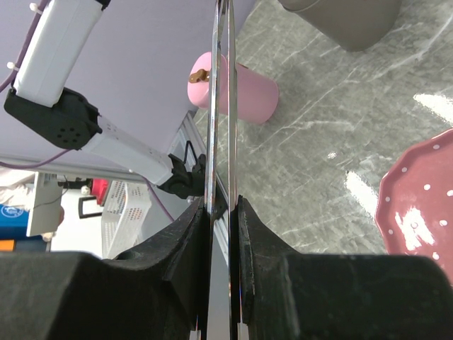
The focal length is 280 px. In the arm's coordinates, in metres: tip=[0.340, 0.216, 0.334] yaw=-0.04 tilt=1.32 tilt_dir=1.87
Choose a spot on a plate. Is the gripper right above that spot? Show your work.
Plate: pixel (414, 212)
Going straight down, the gripper lands at: (433, 227)
Error right in the image ~ -0.017 m
Error up in the image ~ 0.019 m
Image right, in the arm's axes = (cos(yaw), sin(yaw)) = (cos(-0.04), sin(-0.04)) = (0.999, -0.040)
Image up, in the arm's axes = (-sin(yaw), cos(yaw)) = (0.040, 0.999)
Move = error right * image right + error up * image up = -0.017 * (0.999, -0.040) + 0.019 * (0.040, 0.999) = (-0.016, 0.020) m
Target = tip + move = (0.340, 0.216) + (-0.016, 0.020) = (0.324, 0.236) m
Distance to move = sqrt((-0.016)**2 + 0.020**2) = 0.026 m
Lined up (within 0.02 m)? 0.026 >= 0.02, so no
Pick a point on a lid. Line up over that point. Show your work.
Lid: pixel (197, 90)
Going straight down, the gripper lands at: (433, 227)
Error right in the image ~ -0.301 m
Error up in the image ~ 0.270 m
Image right, in the arm's axes = (cos(yaw), sin(yaw)) = (cos(-0.04), sin(-0.04)) = (0.999, -0.040)
Image up, in the arm's axes = (-sin(yaw), cos(yaw)) = (0.040, 0.999)
Move = error right * image right + error up * image up = -0.301 * (0.999, -0.040) + 0.270 * (0.040, 0.999) = (-0.290, 0.282) m
Target = tip + move = (0.340, 0.216) + (-0.290, 0.282) = (0.050, 0.498) m
Distance to move = sqrt((-0.290)**2 + 0.282**2) = 0.405 m
Lined up before moving (within 0.02 m)? 0.405 >= 0.02, so no
